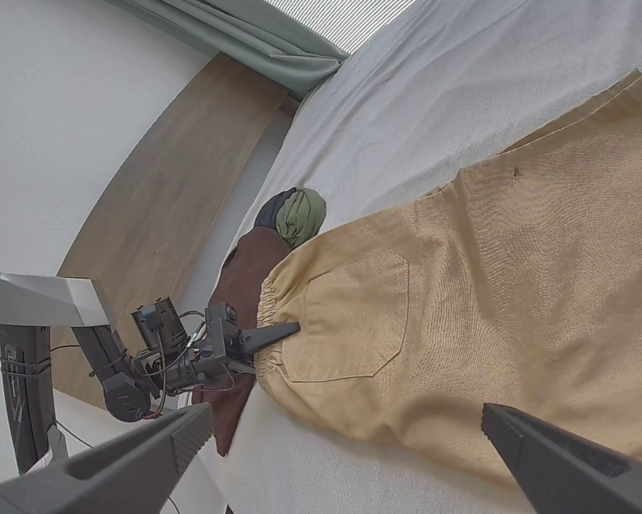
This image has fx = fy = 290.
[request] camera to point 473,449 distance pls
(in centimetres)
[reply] 12.9 cm.
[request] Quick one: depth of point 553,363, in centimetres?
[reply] 13.4 cm.
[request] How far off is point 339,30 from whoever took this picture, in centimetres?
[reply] 107.5 cm.
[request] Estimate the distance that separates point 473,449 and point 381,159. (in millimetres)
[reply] 391 mm.
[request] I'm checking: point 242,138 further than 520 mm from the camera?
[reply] Yes.
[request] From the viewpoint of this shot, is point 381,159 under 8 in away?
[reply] No.
